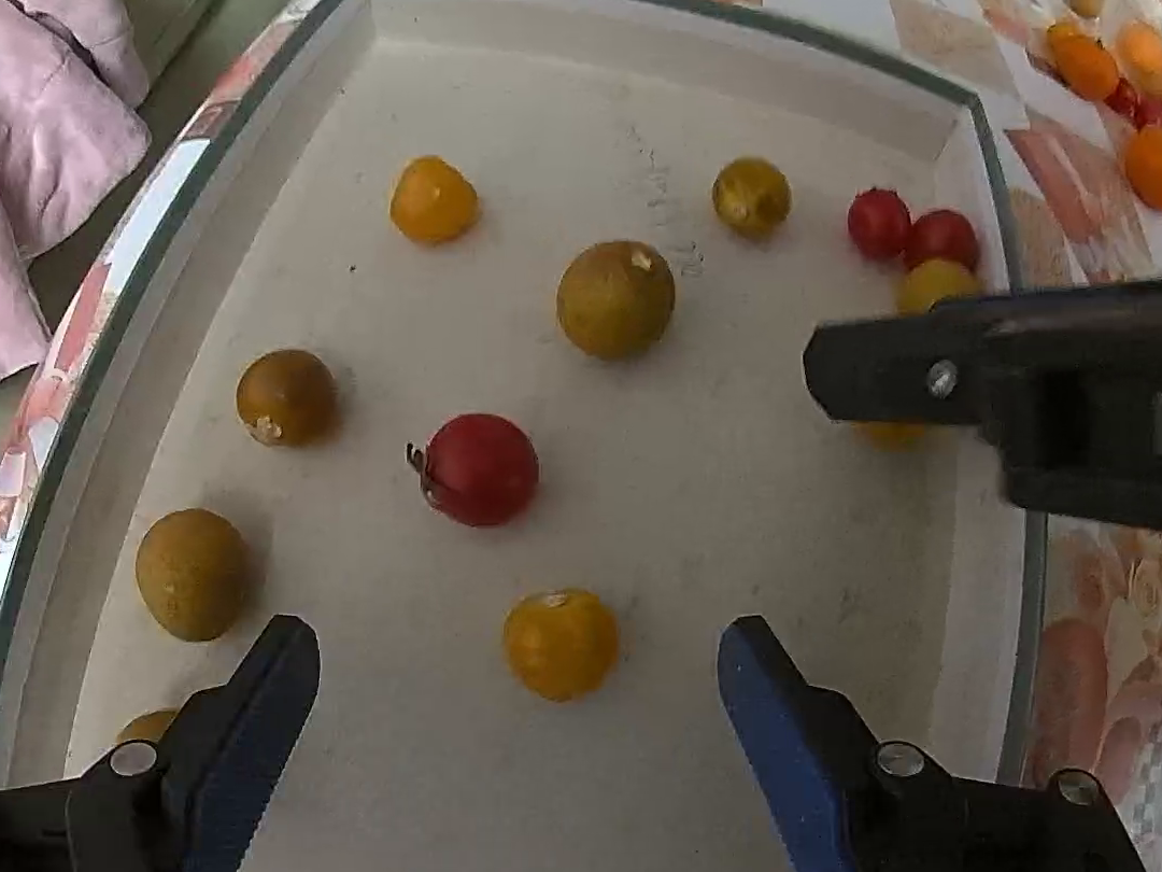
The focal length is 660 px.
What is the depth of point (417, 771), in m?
0.127
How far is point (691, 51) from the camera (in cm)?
18.1
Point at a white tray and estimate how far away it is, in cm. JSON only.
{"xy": [727, 38], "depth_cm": 17.2}
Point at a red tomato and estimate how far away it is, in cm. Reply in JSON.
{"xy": [482, 468], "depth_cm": 12.8}
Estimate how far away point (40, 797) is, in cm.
6.1
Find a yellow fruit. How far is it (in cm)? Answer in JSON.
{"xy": [561, 643], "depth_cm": 11.8}
